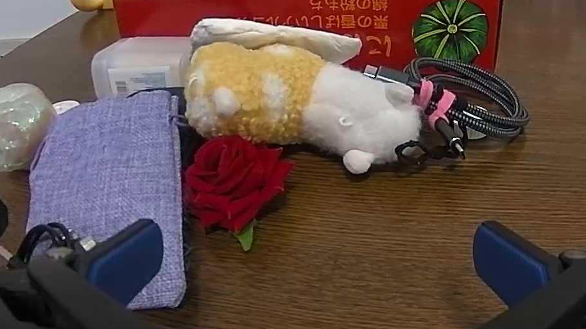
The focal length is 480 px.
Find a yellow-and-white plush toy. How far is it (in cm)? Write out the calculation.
Pixel: (267, 84)
Edges: (188, 64), (420, 122)
Span in the image = sqrt((420 - 188)^2 + (122 - 64)^2) = 239 px
Physical span: about 13.0 cm
Depth = focal length * physical span / span in the image = 480 * 13.0 / 239 = 26.1 cm
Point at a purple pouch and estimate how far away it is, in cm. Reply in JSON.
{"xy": [106, 165], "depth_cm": 24.0}
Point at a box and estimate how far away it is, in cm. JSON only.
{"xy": [409, 0], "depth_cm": 34.7}
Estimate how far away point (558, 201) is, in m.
0.240
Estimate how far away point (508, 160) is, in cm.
27.7
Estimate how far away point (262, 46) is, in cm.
29.9
